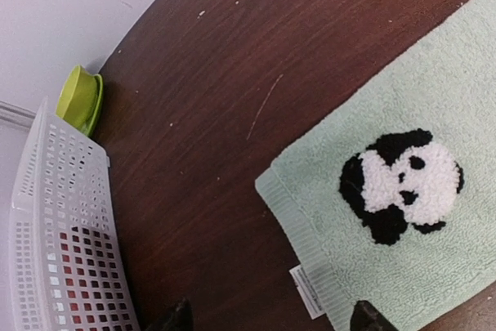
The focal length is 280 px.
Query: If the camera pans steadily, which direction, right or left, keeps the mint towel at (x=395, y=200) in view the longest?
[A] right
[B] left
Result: A
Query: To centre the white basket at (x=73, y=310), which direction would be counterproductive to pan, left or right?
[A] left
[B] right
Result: B
